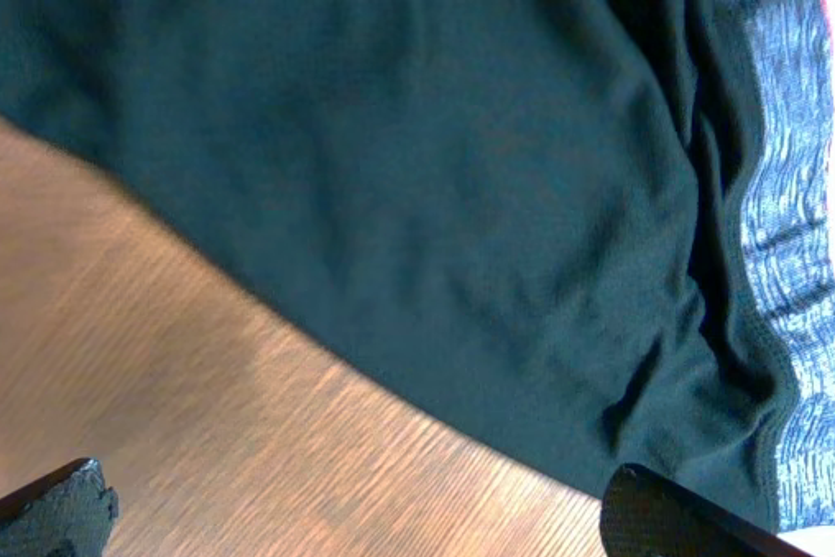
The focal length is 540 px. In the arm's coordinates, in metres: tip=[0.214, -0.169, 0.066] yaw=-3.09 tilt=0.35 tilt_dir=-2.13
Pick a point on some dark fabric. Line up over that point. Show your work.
Dark fabric: pixel (452, 170)
Spot straight below the gripper: (306, 370)
Gap right in the picture ≈ 0.046 m
Gap up in the picture ≈ 0.063 m
Picture right, in the arm's axes = (cos(yaw), sin(yaw)) = (cos(-3.09), sin(-3.09)) = (-0.999, -0.052)
Picture up, in the arm's axes = (-sin(yaw), cos(yaw)) = (0.052, -0.999)
Move = gap right × picture right + gap up × picture up = 0.046 × (-0.999, -0.052) + 0.063 × (0.052, -0.999) = (-0.043, -0.065) m
Goal = tip + move = (0.214, -0.169) + (-0.043, -0.065) = (0.171, -0.234) m
Distance to move = √((-0.043)² + (-0.065)²) = 0.078 m
Already lined up (within 0.02 m)? 0.078 ≥ 0.02, so no
